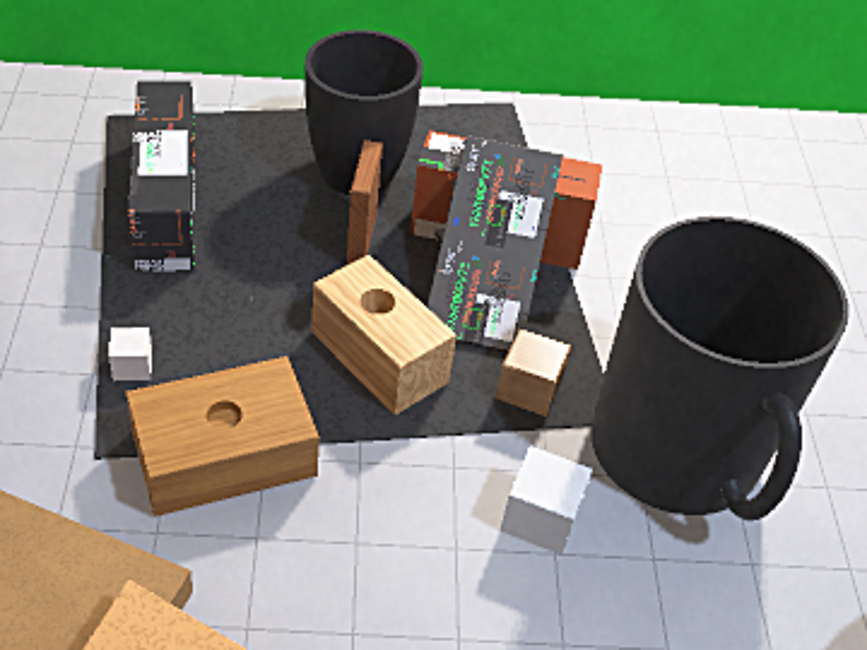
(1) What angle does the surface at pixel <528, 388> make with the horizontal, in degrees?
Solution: 89
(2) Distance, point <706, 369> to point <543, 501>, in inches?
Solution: 3.9
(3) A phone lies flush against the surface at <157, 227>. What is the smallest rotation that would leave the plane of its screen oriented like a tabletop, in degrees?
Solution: 90
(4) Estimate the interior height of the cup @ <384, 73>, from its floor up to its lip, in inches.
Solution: 3.1
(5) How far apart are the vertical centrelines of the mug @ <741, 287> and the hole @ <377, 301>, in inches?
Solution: 6.6
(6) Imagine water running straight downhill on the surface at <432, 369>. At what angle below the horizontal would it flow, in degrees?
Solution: 90
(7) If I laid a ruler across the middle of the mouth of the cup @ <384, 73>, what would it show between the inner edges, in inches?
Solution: 2.5
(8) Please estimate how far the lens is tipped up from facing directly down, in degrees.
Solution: 43
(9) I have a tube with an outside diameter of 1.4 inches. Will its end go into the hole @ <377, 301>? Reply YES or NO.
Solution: NO
